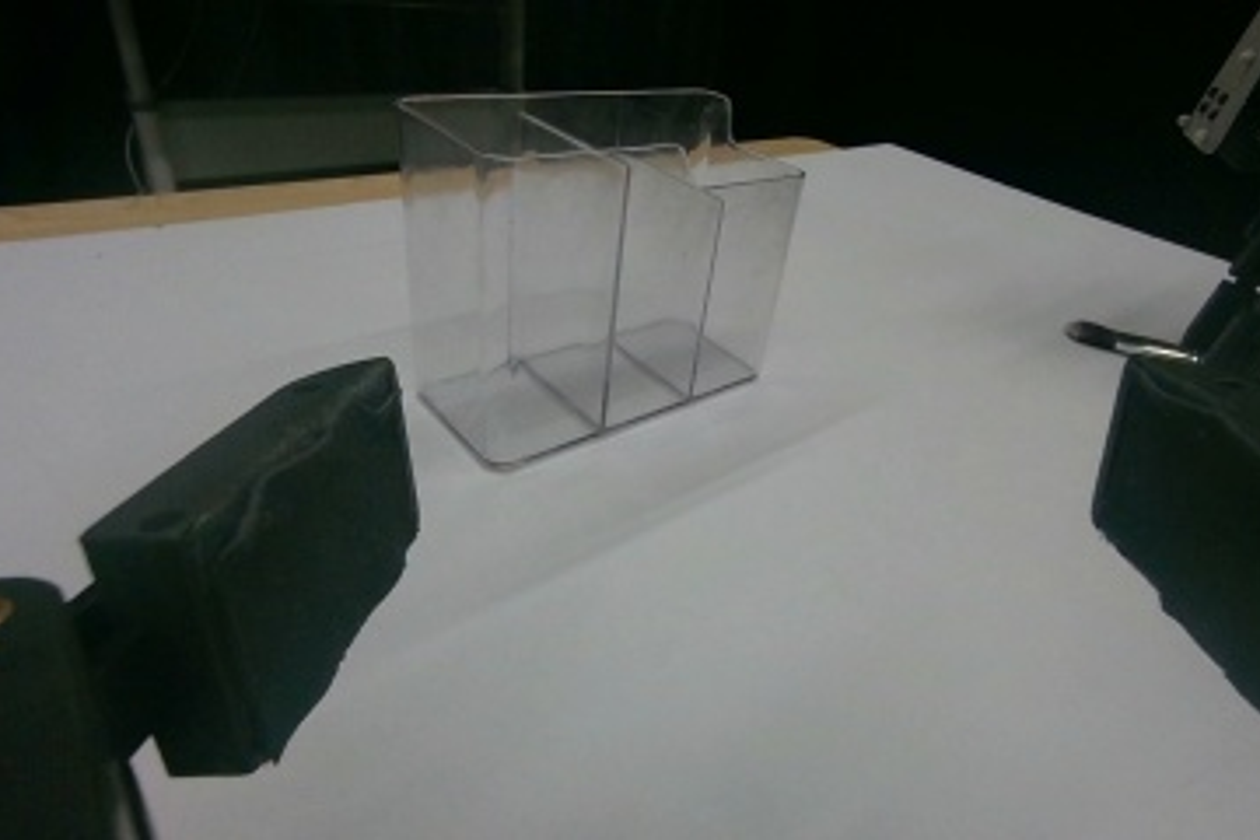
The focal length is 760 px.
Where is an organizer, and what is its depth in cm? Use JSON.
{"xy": [596, 218], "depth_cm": 22.1}
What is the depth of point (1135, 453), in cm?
8.3
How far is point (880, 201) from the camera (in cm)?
57.2
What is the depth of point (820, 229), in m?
0.497
